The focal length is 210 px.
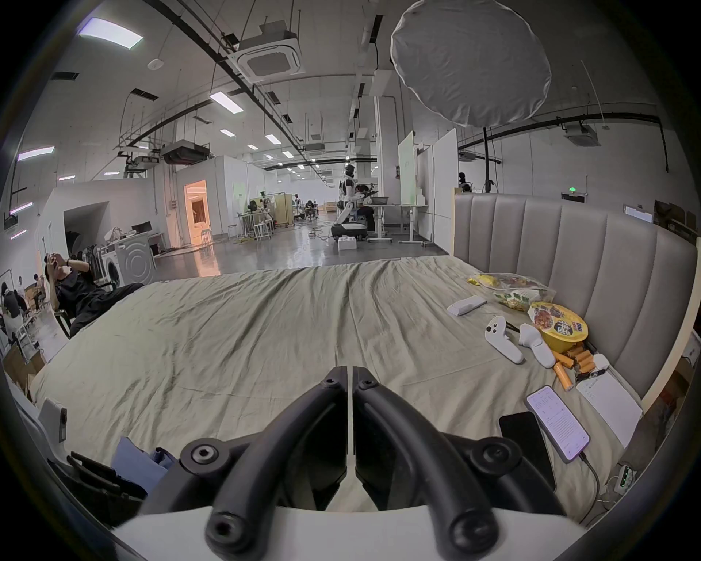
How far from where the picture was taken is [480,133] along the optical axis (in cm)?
542.8

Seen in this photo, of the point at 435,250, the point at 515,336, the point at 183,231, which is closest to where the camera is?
the point at 515,336

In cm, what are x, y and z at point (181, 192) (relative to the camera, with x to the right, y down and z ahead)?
(-580.4, -302.3, 512.3)

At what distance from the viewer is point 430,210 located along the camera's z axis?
328.2cm

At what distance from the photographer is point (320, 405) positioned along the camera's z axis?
72 mm

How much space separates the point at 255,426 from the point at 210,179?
7552mm

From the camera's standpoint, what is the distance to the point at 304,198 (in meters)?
6.65

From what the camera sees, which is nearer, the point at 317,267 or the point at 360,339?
the point at 360,339

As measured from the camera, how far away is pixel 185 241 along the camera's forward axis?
5.56 m

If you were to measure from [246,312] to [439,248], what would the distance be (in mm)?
3289

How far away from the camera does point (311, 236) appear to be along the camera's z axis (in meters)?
5.04

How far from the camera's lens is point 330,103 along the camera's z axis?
4984mm

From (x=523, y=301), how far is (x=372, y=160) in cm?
695.0

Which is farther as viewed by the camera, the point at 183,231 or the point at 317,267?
the point at 183,231

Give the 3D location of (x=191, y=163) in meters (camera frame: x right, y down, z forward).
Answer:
(-5.312, -3.902, 4.800)

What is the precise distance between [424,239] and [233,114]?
21.814 ft

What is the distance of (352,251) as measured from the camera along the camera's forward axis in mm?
3391

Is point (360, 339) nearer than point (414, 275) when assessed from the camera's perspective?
Yes

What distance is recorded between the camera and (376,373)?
368 millimetres

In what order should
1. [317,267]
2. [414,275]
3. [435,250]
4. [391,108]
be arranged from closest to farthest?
[414,275], [317,267], [435,250], [391,108]

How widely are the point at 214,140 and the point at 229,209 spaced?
2674mm

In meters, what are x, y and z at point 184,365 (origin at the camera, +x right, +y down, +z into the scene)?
(-0.390, 0.199, 0.356)

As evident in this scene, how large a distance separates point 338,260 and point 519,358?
2743mm
